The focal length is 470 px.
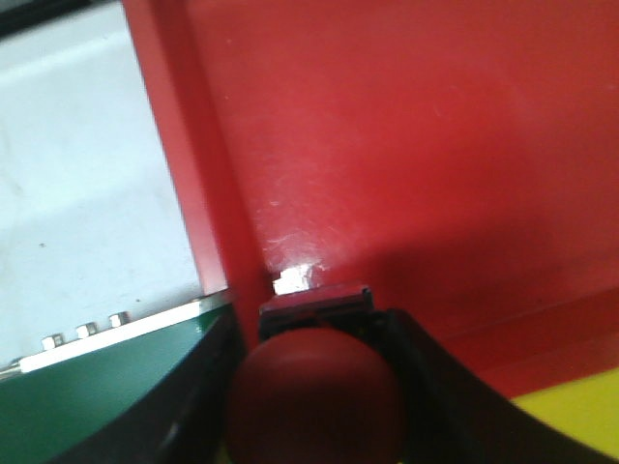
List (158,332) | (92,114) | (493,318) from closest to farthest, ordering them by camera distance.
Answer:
1. (158,332)
2. (493,318)
3. (92,114)

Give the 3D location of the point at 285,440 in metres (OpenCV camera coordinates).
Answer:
(-0.005, 0.039, 0.086)

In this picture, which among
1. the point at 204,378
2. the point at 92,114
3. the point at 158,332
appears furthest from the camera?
the point at 92,114

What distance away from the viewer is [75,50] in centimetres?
24.8

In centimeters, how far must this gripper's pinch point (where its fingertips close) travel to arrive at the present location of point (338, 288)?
1.6

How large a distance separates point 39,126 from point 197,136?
3.80 inches

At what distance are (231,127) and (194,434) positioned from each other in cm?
17.9

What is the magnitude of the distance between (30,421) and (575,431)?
0.713 ft

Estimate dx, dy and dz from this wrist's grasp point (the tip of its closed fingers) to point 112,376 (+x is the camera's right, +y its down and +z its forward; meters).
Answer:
(-0.069, 0.021, 0.045)

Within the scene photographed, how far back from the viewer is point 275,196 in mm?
226

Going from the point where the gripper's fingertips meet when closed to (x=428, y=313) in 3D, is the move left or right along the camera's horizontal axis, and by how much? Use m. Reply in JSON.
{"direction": "right", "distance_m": 0.051}

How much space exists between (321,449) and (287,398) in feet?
0.04

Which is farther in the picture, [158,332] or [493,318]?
[493,318]

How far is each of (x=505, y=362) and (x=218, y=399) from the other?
0.14 meters

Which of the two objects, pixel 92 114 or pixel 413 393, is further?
pixel 92 114

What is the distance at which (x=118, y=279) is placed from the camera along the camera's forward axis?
24.2 cm

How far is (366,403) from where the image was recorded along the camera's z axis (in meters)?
0.09

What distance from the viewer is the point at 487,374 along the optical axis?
0.610 feet

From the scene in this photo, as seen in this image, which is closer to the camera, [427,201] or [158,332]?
[158,332]

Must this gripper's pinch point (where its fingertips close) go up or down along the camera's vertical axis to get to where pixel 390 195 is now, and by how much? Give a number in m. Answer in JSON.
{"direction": "up", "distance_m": 0.044}

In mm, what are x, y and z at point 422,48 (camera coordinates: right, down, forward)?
(51, -81, 223)

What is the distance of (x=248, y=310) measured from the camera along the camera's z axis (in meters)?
0.20

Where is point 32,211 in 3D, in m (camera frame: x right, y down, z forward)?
(-0.146, -0.006, 0.248)

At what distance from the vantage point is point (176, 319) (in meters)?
0.16

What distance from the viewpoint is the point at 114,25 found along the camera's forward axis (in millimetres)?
246

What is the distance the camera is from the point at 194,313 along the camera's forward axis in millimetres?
166

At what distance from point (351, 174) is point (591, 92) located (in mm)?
114
